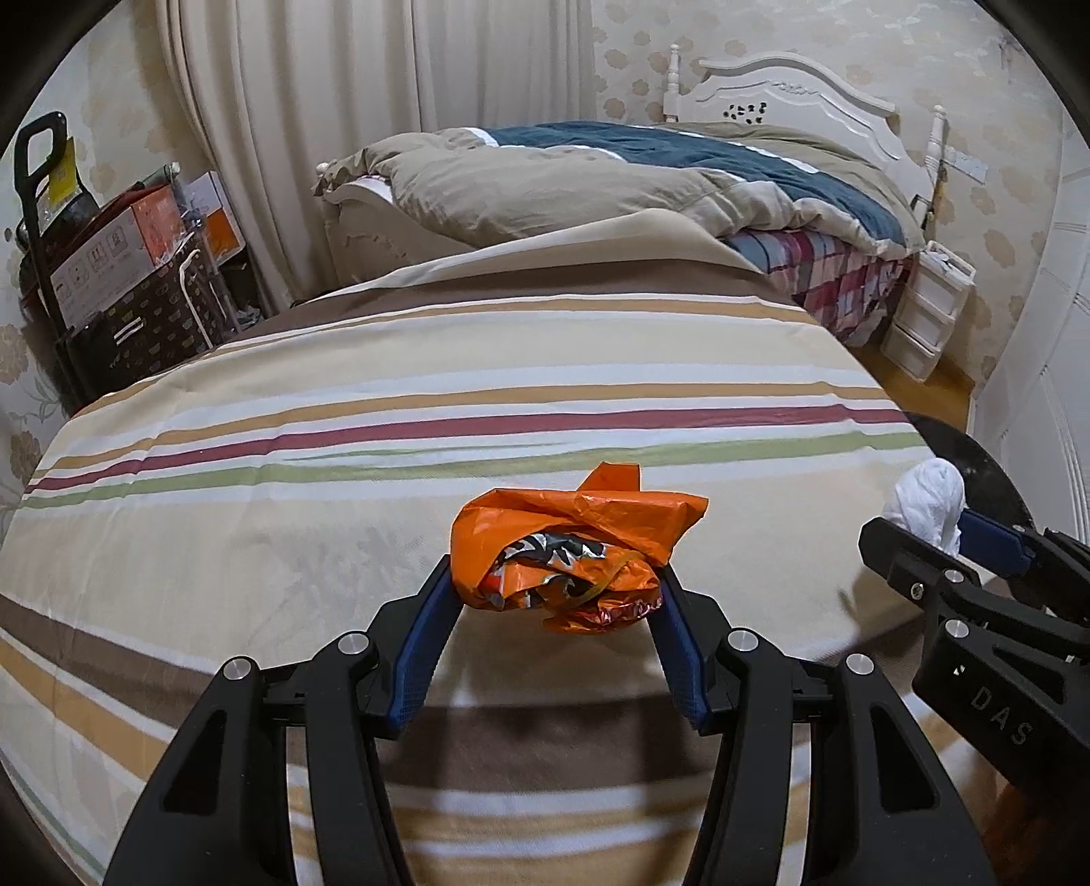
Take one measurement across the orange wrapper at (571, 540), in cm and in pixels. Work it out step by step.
Actual span ≈ 5.0 cm
Edge pixels: (462, 509), (661, 566)
Apparent span = √((661 - 462)² + (566 - 509)²) = 207 px
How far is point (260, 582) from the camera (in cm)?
13.4
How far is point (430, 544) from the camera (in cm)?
14.8
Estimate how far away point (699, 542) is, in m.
0.146
